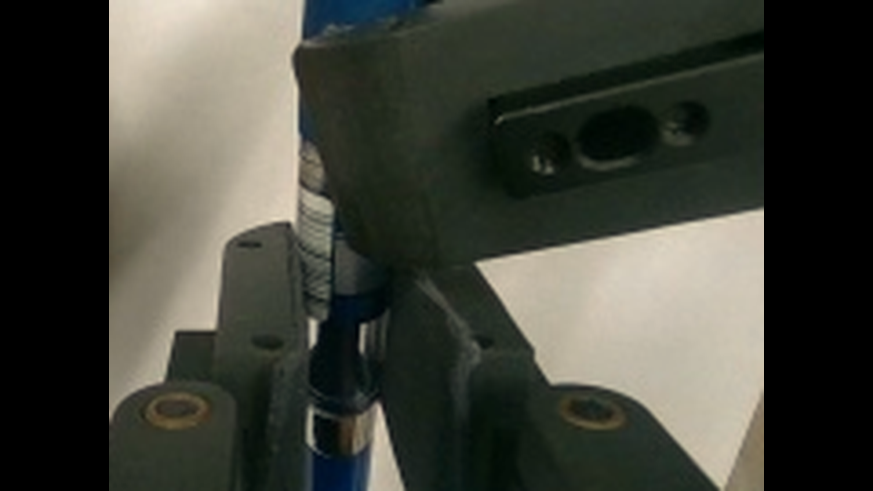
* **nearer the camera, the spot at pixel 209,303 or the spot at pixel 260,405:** The spot at pixel 260,405
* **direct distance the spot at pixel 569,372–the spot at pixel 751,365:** 0.054 metres
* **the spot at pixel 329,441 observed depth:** 0.114 metres
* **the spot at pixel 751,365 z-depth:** 0.231 metres
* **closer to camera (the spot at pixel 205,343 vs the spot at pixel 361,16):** The spot at pixel 361,16
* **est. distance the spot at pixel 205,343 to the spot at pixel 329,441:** 0.030 metres
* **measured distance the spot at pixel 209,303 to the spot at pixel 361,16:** 0.125 metres
